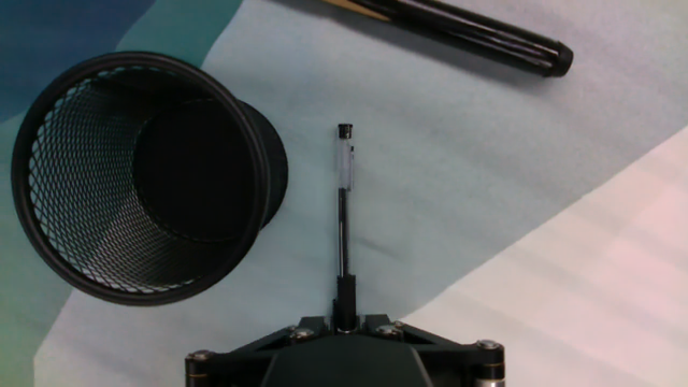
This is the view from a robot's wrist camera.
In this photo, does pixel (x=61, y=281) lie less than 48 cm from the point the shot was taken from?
yes
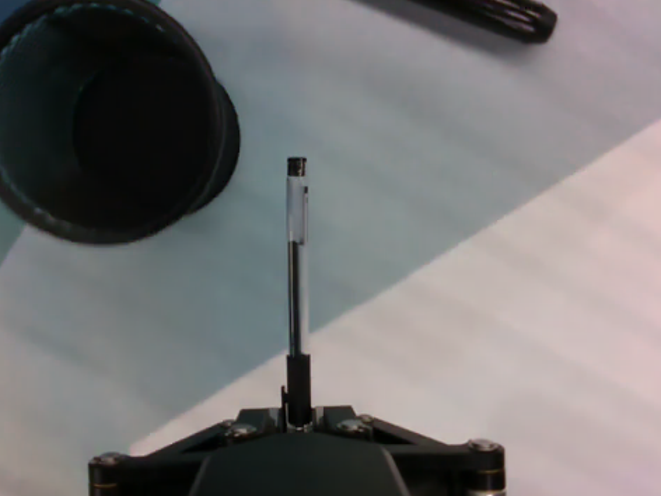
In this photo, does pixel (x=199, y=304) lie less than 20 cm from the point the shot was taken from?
no
